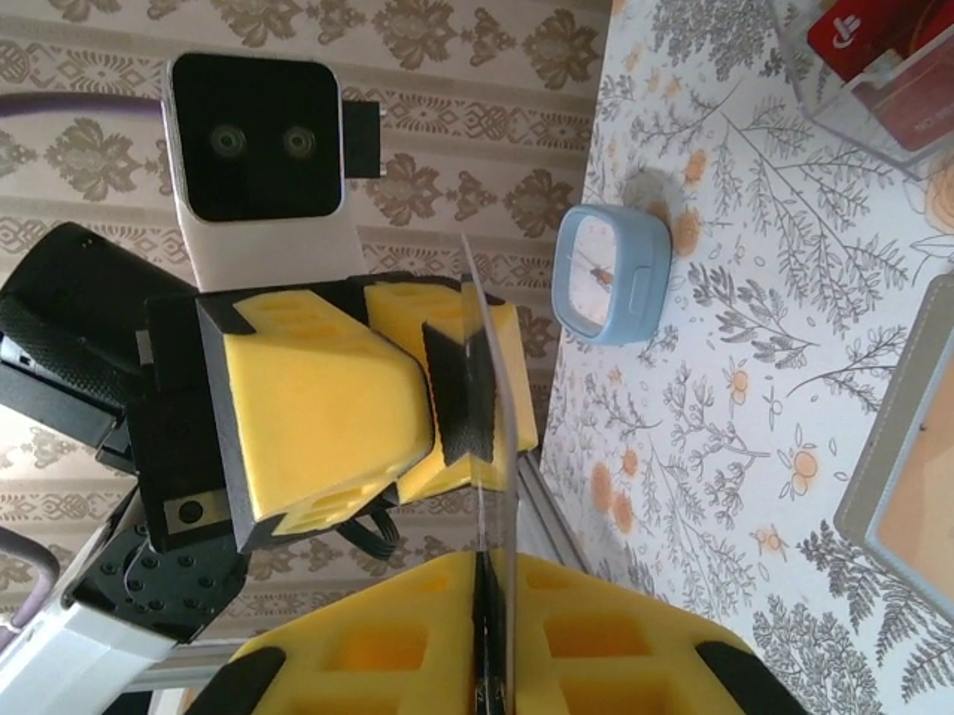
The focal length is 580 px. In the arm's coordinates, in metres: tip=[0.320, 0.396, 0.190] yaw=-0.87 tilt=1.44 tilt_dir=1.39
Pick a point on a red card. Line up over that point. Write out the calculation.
Red card: pixel (865, 32)
Where the gripper would land: right of the picture
Offset right in the picture ≈ 0.000 m
Offset up in the picture ≈ 0.163 m
Picture right, in the arm's axes = (cos(yaw), sin(yaw)) = (cos(-0.87), sin(-0.87)) = (0.645, -0.764)
Picture up, in the arm's axes = (-sin(yaw), cos(yaw)) = (0.764, 0.645)
Move = offset right * picture right + offset up * picture up = 0.000 * (0.645, -0.764) + 0.163 * (0.764, 0.645) = (0.125, 0.105) m
Goal = tip + move = (0.320, 0.396) + (0.125, 0.105) = (0.445, 0.501) m
Distance to move = sqrt(0.125^2 + 0.105^2) = 0.163 m
Lined up already (within 0.02 m)? 0.163 >= 0.02, so no
